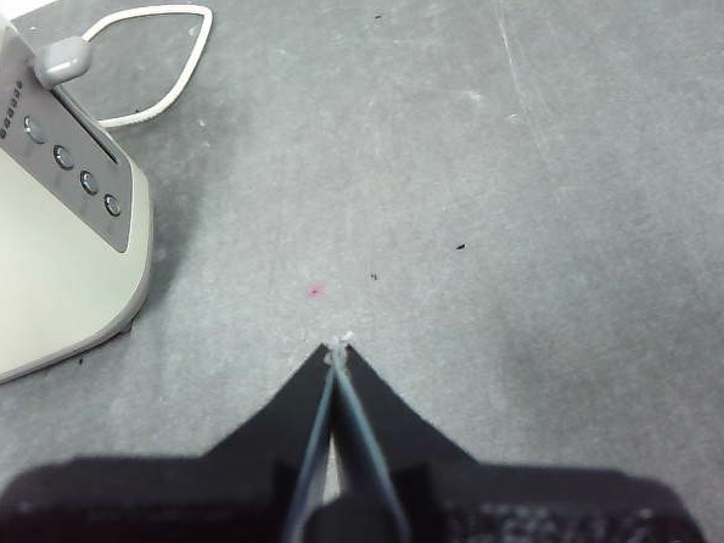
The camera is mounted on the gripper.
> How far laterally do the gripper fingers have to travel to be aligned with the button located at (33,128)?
Left 15.4 cm
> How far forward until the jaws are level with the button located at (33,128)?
Approximately 16.2 cm
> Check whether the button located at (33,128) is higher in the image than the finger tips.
Yes
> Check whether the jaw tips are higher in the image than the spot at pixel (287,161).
No
